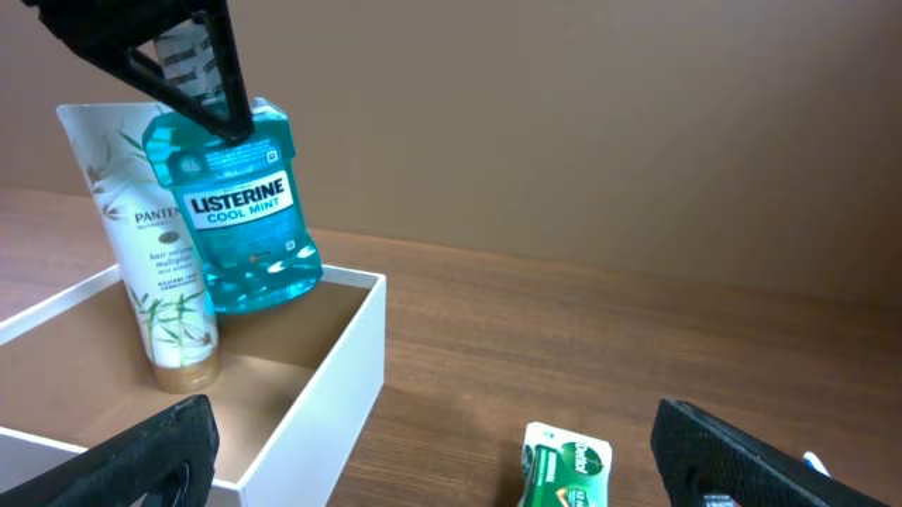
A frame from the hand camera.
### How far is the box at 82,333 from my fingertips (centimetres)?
31.0 centimetres

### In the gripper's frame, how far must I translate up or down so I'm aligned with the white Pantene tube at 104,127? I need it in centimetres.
2.7 centimetres up

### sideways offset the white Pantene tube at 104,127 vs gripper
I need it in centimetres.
20.3 centimetres left

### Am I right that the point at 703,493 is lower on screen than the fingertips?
yes

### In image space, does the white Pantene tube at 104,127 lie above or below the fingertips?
above

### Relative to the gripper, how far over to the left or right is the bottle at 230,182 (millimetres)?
120 millimetres left

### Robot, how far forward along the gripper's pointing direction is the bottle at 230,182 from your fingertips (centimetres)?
17.1 centimetres

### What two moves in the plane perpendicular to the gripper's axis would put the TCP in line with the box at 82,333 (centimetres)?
23.8 centimetres left, 9.9 centimetres down

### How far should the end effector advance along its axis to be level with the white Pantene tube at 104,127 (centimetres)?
20.0 centimetres

